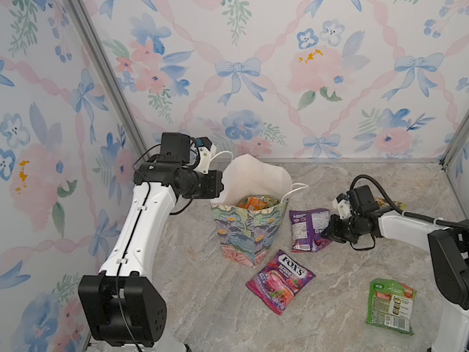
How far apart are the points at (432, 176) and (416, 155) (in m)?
0.113
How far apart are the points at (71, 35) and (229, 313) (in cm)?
85.7
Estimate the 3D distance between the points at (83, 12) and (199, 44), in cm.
30.0
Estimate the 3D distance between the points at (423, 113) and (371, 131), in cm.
18.5
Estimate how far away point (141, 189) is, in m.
0.546
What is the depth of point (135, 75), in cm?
98.8
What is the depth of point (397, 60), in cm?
96.3
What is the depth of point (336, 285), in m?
0.918
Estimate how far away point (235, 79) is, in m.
1.006
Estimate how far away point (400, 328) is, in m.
0.824
